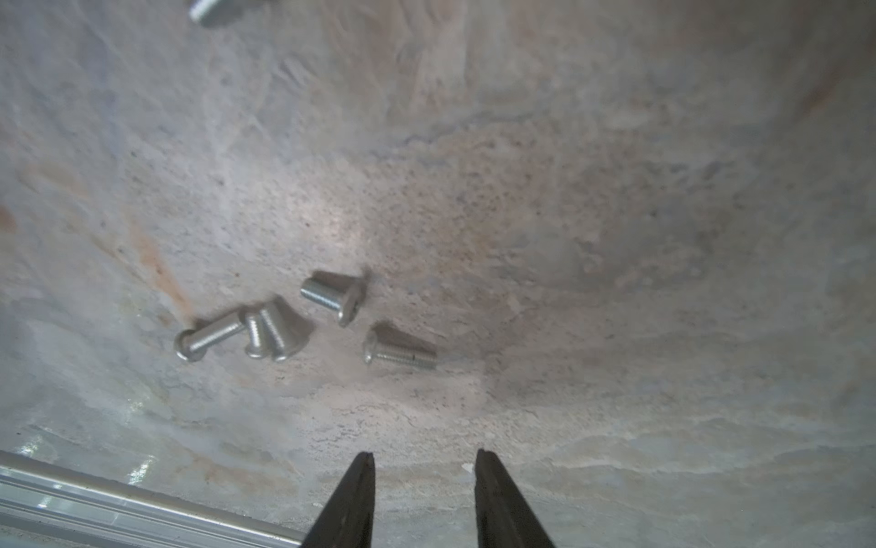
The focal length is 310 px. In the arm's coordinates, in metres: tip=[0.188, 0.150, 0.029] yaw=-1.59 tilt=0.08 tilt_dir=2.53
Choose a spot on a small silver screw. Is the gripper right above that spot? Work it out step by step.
Small silver screw: at (412, 356)
Going straight down, the gripper lands at: (429, 405)
Error right in the image: about -0.006 m
Error up in the image: about 0.027 m
Image right, in the arm's axes = (cos(yaw), sin(yaw)) = (cos(-1.59), sin(-1.59)) = (-0.019, -1.000)
Image up, in the arm's axes = (-sin(yaw), cos(yaw)) = (1.000, -0.019)
Move = error right * image right + error up * image up = -0.006 * (-0.019, -1.000) + 0.027 * (1.000, -0.019) = (0.027, 0.005) m
New position = tip + move = (0.188, 0.150) + (0.027, 0.005) = (0.215, 0.155) m
Length of the move = sqrt(0.027^2 + 0.005^2) = 0.027 m
Lined up (within 0.02 m)? 0.027 >= 0.02, so no
